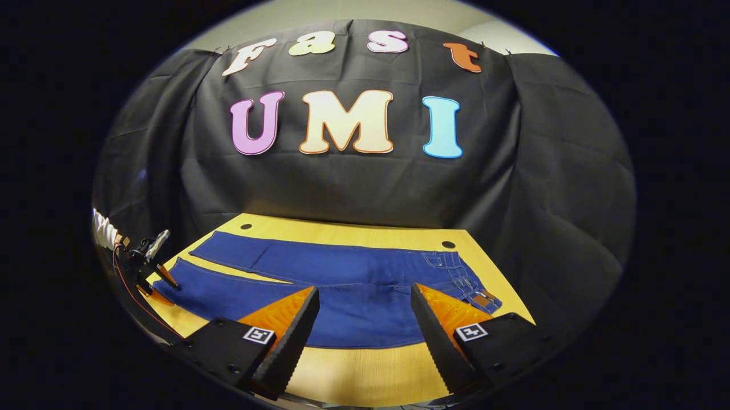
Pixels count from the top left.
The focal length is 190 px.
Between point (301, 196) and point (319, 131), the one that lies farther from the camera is point (301, 196).
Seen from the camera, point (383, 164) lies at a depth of 717mm.
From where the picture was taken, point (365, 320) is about 322mm away.
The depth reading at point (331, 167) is 719mm.
